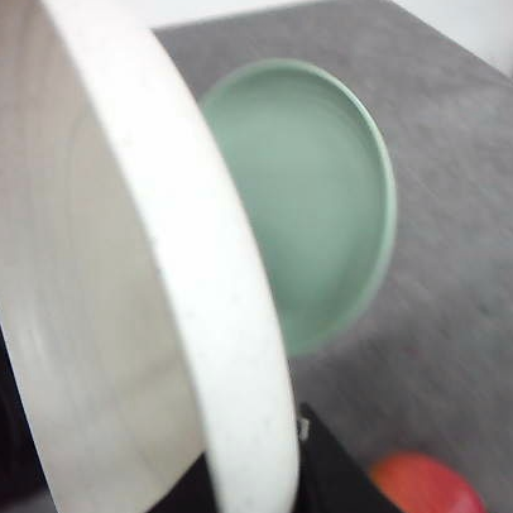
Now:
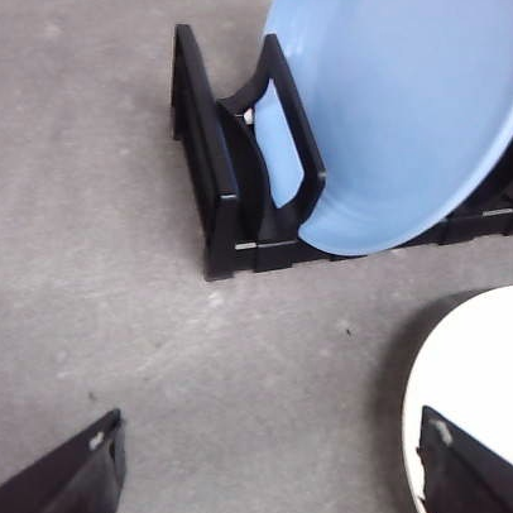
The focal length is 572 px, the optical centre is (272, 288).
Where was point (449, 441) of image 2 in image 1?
on the gripper
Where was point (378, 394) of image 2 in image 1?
out of view
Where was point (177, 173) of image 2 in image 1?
out of view
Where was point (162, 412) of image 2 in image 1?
out of view
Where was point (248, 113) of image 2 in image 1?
out of view
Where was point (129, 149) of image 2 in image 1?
out of view
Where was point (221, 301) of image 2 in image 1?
out of view
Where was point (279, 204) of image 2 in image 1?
out of view
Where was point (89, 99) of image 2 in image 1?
out of view
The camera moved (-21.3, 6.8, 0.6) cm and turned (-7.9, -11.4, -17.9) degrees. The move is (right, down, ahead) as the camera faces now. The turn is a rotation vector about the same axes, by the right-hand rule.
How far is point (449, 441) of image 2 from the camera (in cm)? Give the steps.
In image 1: it moves with the camera, so can't triangulate
Estimated depth ≈ 10.9 cm
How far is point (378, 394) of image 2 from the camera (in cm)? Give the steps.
In image 1: out of view, so can't triangulate
Estimated depth ≈ 32.4 cm
